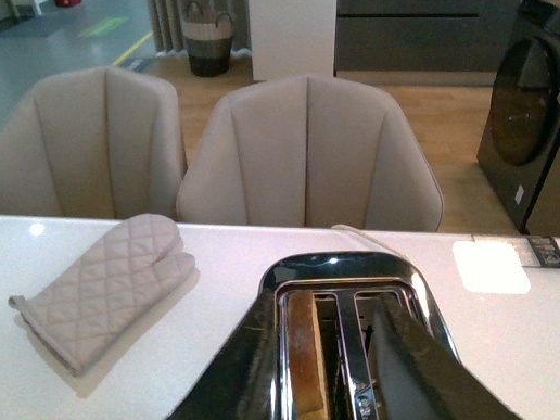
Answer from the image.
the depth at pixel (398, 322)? 8.6 cm
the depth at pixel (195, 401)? 6.6 cm
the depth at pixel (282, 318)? 35.3 cm
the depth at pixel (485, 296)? 61.6 cm
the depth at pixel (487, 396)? 6.7 cm
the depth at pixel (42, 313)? 55.8 cm
